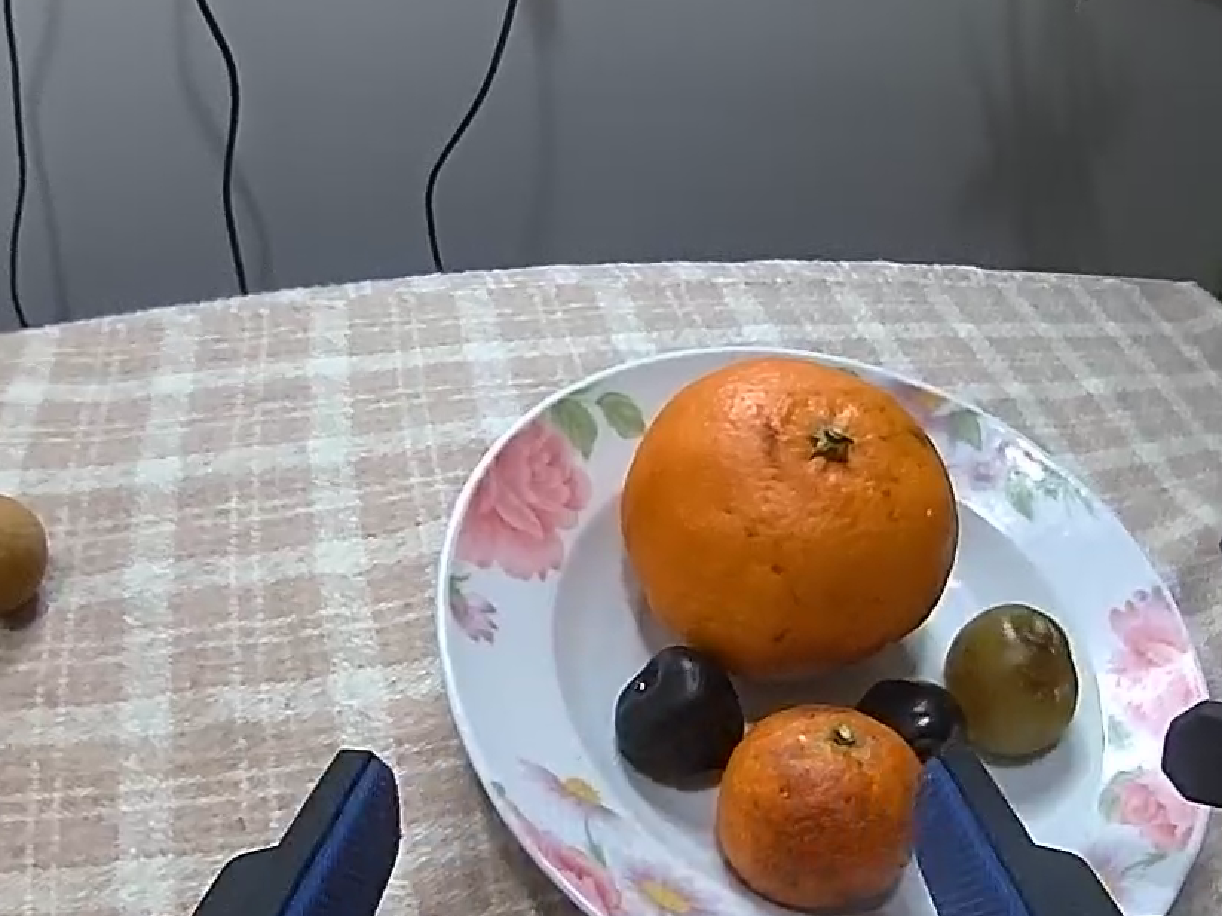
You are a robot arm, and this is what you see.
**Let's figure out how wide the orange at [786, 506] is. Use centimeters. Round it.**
~7 cm

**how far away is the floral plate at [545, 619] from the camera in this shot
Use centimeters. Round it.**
~19 cm

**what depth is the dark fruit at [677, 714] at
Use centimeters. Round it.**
~17 cm

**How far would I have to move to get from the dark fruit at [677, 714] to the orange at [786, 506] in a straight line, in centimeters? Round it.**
~4 cm

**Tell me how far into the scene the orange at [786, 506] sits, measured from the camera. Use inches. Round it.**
~7 in

